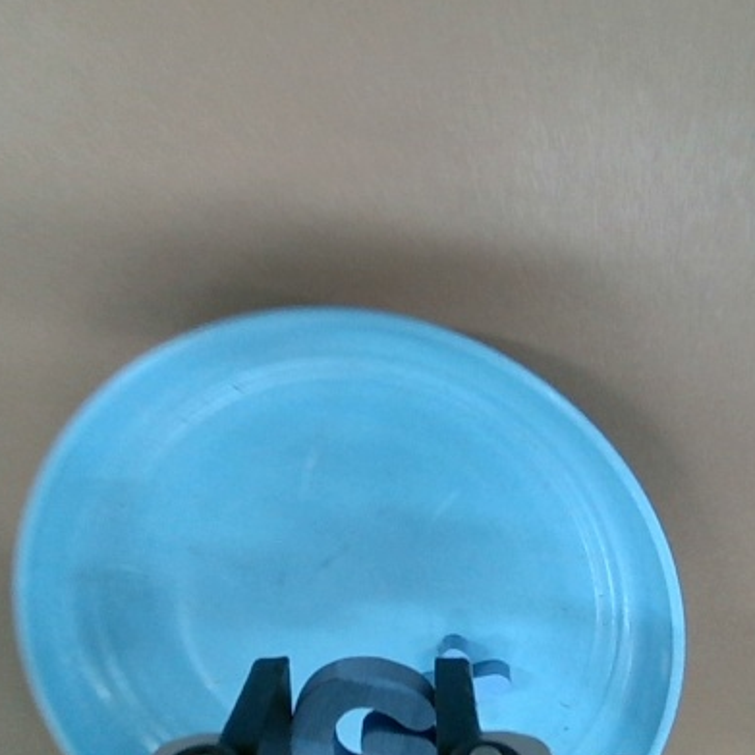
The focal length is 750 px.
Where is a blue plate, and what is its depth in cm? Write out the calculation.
Location: (313, 487)
Edges: (18, 552), (663, 538)
Size in pixels = sqrt((663 - 18)^2 + (552 - 538)^2) = 645 px
Real size: about 18.6 cm
Depth = focal length * real size / size in pixels = 750 * 18.6 / 645 = 21.6 cm
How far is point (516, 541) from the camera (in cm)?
22.5
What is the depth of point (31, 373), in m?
0.235
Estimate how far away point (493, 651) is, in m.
0.233
